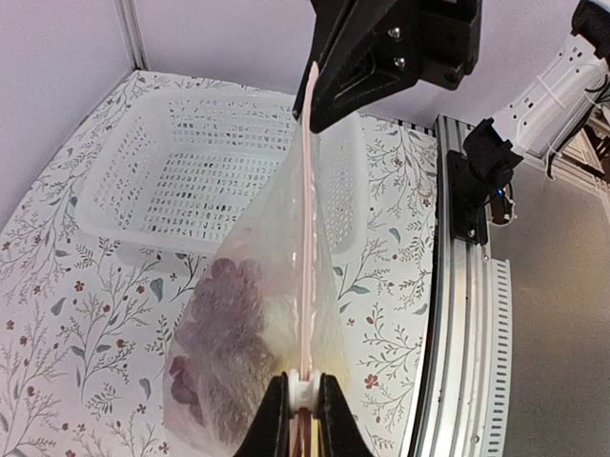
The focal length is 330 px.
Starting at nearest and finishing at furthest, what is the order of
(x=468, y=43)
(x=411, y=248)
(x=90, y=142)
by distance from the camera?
(x=468, y=43)
(x=411, y=248)
(x=90, y=142)

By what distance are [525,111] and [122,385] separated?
622mm

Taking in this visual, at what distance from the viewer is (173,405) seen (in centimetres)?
30.9

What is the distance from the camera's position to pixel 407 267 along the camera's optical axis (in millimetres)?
446

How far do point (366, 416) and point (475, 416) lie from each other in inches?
6.03

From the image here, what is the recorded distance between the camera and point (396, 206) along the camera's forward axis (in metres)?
0.501

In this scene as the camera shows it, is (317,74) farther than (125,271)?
No

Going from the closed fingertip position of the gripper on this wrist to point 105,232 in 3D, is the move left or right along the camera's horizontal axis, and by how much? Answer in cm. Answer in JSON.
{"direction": "left", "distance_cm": 22.0}

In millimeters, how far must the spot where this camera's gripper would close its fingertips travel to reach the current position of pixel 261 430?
32

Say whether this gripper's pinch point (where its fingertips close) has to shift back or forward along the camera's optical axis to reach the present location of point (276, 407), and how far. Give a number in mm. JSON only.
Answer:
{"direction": "back", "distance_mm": 20}

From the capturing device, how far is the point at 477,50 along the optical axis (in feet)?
0.477

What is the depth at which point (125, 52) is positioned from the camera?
630 mm

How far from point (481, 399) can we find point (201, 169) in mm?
539

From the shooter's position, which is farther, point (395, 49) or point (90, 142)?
point (90, 142)

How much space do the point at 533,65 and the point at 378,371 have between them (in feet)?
2.077

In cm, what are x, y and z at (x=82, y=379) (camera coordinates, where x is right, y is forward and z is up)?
(-28.1, 31.7, -19.8)

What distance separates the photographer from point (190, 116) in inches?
19.05

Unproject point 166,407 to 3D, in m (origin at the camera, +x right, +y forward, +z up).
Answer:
(-0.157, 0.313, -0.213)

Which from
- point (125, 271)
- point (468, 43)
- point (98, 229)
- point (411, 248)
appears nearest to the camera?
point (468, 43)

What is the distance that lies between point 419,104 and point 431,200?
261 mm

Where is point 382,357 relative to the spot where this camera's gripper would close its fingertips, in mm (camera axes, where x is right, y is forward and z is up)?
(101, 282, -115)

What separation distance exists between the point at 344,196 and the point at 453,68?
272 mm

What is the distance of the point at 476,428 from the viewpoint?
32.5 centimetres

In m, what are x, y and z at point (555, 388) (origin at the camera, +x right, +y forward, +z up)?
(0.390, 0.350, -0.254)

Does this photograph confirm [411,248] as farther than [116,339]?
Yes

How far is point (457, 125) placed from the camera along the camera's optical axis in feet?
2.085

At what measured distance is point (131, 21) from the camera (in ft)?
1.908
